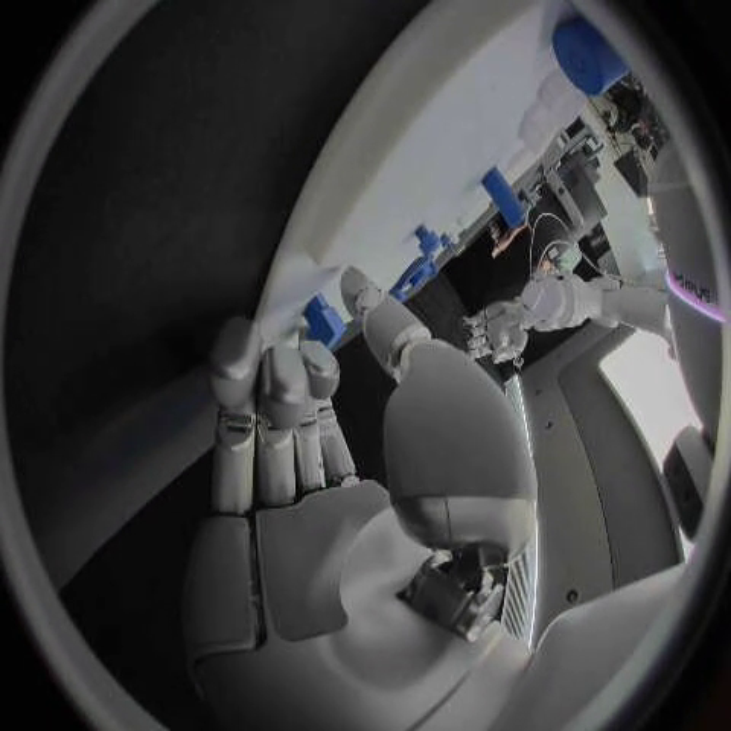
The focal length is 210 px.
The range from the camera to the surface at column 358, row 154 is 0.047 meters.
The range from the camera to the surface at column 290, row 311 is 0.114 meters.
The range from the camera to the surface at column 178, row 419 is 0.105 meters.
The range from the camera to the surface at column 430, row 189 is 0.077 meters.
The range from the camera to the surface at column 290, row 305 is 0.109 meters.
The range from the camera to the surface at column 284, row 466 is 0.085 meters.
